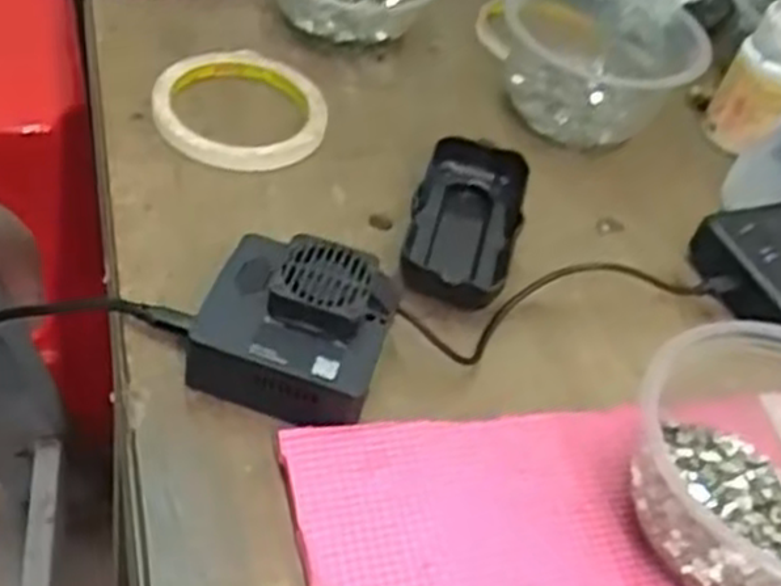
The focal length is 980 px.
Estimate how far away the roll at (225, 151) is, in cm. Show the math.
Edges: (151, 110), (328, 110)
Real size ≈ 10.1 cm
Size in the image = 328 - 151 = 177 px
Distance = focal length * real size / size in the image = 980 * 10.1 / 177 = 55.9 cm
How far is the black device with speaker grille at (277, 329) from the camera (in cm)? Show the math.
Edges: (205, 297), (380, 355)
Real size ≈ 8.0 cm
Size in the image = sqrt((380 - 205)^2 + (355 - 297)^2) = 184 px
Distance = focal length * real size / size in the image = 980 * 8.0 / 184 = 42.6 cm
